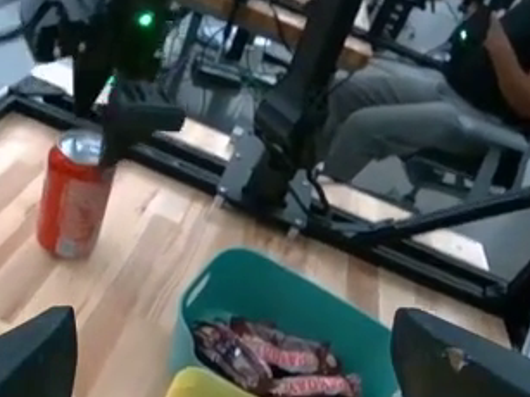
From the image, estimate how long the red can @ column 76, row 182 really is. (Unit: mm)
Approx. 133 mm

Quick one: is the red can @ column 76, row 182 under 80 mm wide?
Yes

